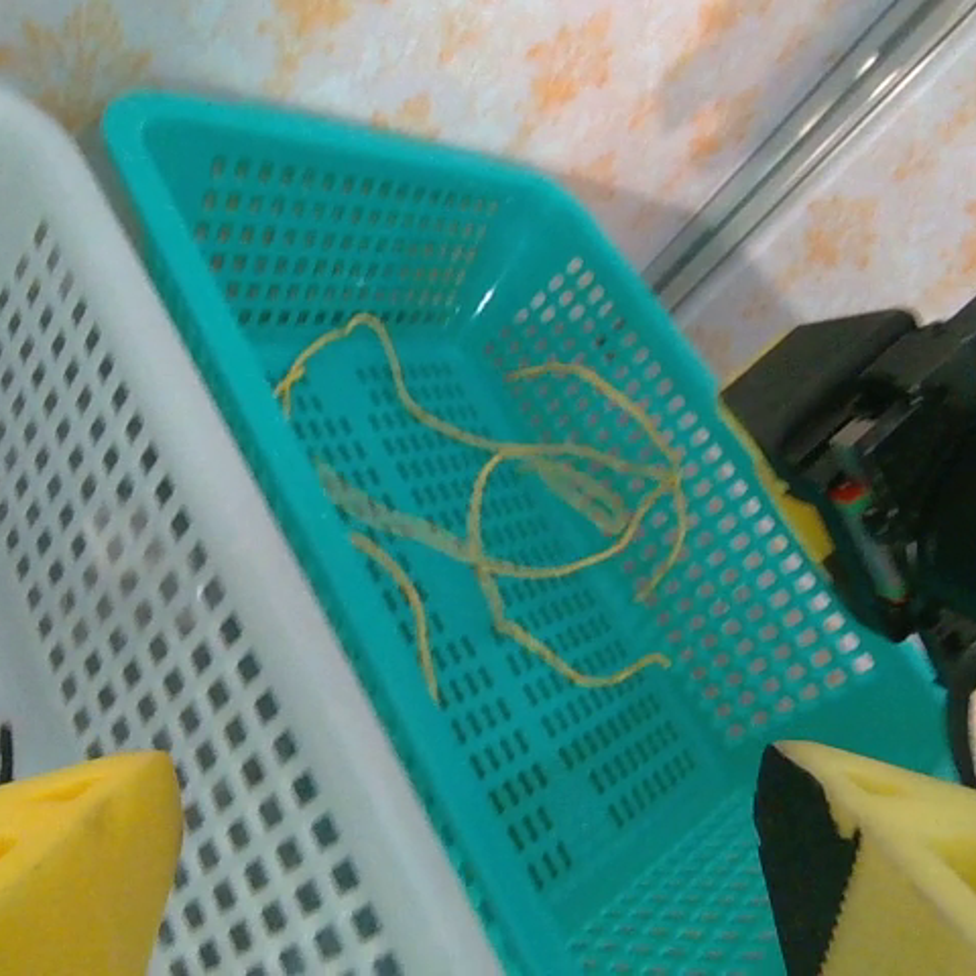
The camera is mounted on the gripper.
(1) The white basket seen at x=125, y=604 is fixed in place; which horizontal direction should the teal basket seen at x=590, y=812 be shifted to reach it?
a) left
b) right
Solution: a
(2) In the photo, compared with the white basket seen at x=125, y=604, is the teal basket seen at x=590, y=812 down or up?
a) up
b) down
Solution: b
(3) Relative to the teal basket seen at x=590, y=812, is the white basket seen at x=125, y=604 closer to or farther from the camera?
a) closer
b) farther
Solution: a
